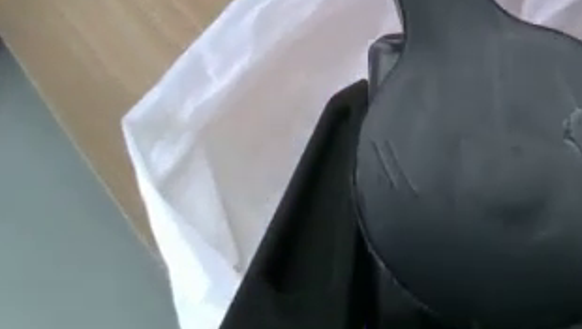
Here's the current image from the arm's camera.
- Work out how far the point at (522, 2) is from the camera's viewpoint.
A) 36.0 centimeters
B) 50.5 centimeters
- A
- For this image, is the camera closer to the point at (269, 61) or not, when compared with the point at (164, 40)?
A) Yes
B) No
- A
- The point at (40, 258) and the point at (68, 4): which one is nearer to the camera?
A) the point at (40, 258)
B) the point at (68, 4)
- B
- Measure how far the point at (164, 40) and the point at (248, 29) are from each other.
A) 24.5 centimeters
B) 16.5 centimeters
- B
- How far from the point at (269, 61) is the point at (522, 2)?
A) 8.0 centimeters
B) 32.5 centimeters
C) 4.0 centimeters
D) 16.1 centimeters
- D
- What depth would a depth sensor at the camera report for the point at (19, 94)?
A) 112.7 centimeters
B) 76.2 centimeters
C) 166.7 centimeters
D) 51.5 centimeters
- C
